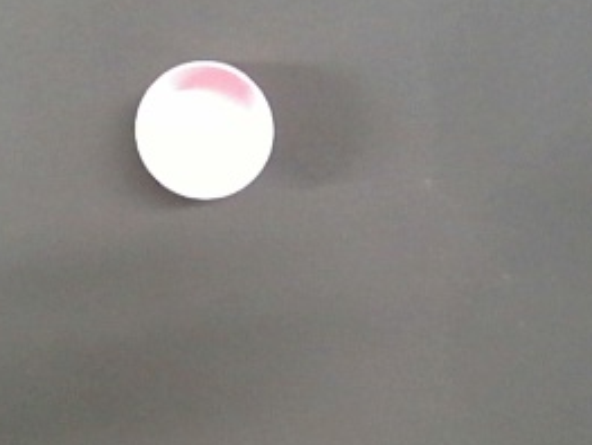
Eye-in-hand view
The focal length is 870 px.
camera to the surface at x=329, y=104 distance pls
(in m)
0.567 m

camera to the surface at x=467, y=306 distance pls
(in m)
0.607 m

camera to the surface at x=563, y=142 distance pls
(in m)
0.578 m

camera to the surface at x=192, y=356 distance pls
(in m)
0.610 m

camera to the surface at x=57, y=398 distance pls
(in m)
0.615 m

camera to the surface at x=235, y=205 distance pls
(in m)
0.582 m

